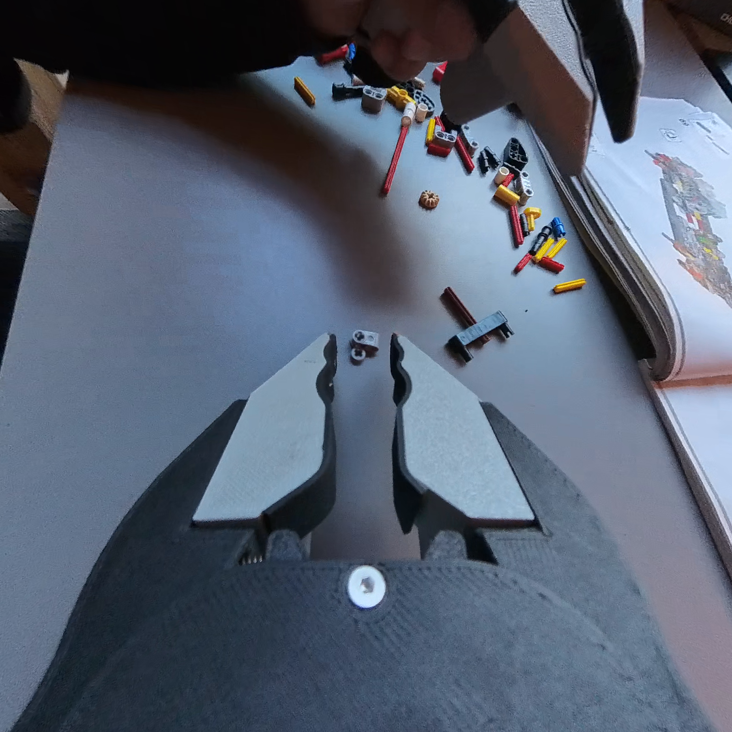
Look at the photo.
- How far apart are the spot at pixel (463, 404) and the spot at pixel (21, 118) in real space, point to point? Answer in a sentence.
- The straight-line distance between the spot at pixel (463, 404) and the spot at pixel (21, 118) is 0.324 m.
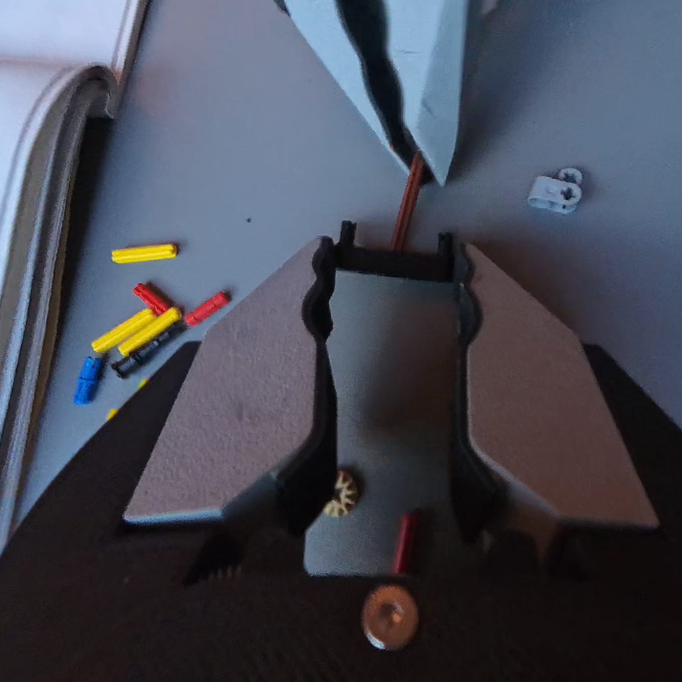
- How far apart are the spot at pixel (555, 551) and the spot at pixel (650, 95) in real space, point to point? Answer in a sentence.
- The straight-line distance between the spot at pixel (555, 551) and the spot at pixel (650, 95) is 0.155 m.
